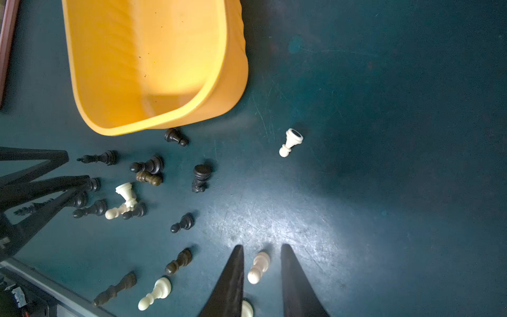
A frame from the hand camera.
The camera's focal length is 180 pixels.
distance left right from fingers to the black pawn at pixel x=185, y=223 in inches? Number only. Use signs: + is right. -3.2
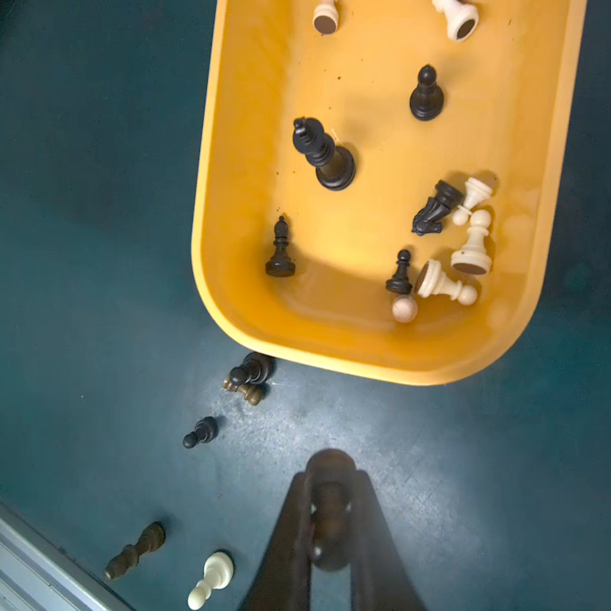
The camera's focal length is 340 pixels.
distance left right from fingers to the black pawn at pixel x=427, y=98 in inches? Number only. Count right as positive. 2.4
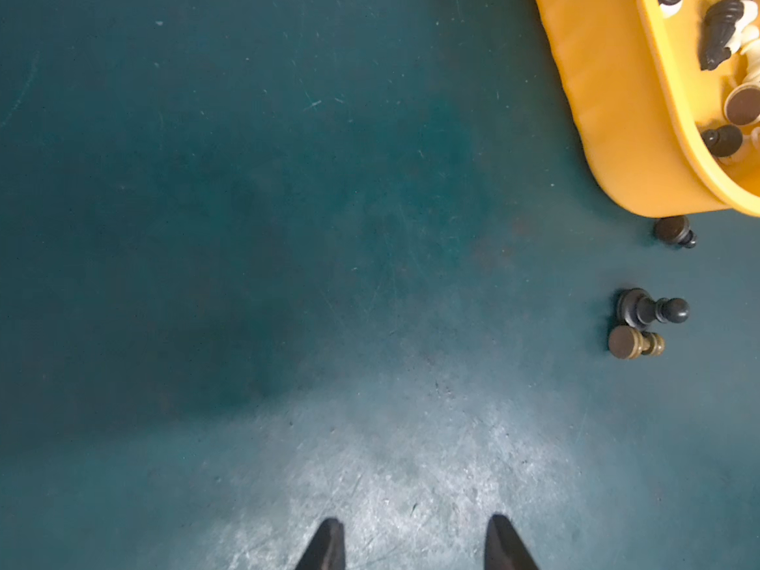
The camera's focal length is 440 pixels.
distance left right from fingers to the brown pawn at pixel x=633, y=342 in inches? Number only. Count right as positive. 4.1
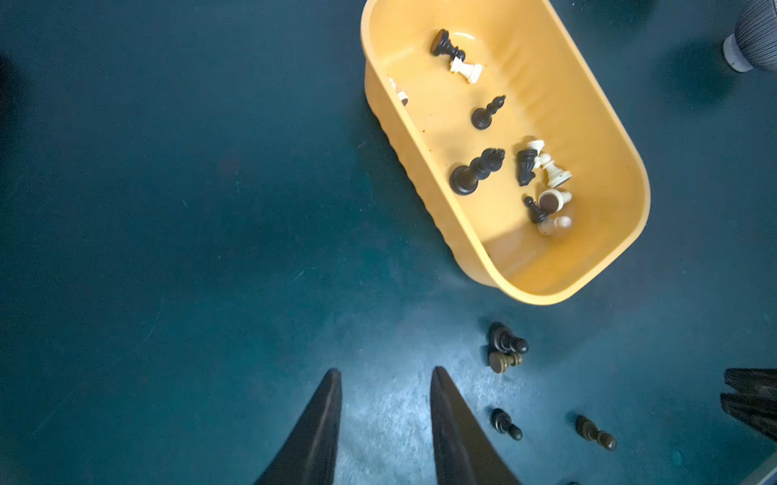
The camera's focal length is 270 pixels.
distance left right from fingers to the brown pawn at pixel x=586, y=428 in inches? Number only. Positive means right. 6.8
